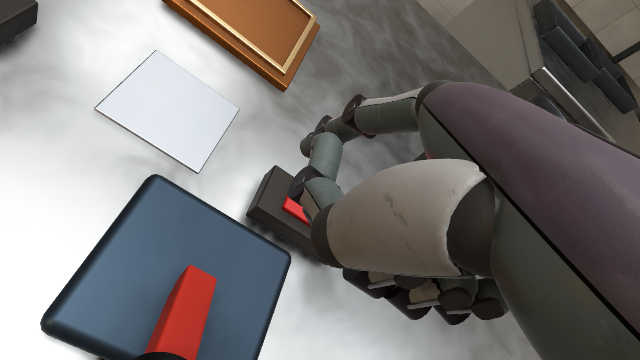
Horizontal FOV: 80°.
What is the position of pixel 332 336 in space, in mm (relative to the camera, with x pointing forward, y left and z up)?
(323, -11, -132)

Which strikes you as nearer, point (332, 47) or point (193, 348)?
point (193, 348)

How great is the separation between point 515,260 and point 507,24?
1.817m

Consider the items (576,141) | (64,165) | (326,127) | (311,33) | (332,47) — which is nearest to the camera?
(576,141)

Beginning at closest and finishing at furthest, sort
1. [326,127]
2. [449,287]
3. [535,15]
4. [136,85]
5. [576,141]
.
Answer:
[576,141]
[449,287]
[326,127]
[136,85]
[535,15]

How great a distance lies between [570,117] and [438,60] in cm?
88.2

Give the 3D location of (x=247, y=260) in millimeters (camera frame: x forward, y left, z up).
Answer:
(289, 55, -61)

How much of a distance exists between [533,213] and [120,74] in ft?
1.095

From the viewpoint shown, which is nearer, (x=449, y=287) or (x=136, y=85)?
(x=449, y=287)

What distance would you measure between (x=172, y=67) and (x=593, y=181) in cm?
35.0

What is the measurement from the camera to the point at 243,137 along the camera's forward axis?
0.363 meters

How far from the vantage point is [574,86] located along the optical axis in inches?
52.40

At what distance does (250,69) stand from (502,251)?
1.245 feet

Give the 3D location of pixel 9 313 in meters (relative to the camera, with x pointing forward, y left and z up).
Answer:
(0.211, 0.171, -0.073)

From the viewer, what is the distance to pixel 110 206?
10.47 inches

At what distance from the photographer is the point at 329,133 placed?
7.07 inches

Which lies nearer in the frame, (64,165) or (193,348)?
(193,348)

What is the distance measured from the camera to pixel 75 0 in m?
0.322

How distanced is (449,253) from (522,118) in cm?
3.5

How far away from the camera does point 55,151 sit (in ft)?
0.856

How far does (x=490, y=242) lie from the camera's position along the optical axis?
7.7cm

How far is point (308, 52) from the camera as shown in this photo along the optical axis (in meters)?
0.487

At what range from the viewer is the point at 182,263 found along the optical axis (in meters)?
0.259
